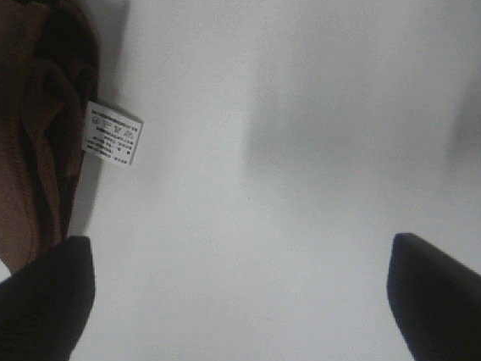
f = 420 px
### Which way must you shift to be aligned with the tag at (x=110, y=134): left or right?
That's left.

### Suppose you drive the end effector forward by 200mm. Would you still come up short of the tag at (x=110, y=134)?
No.

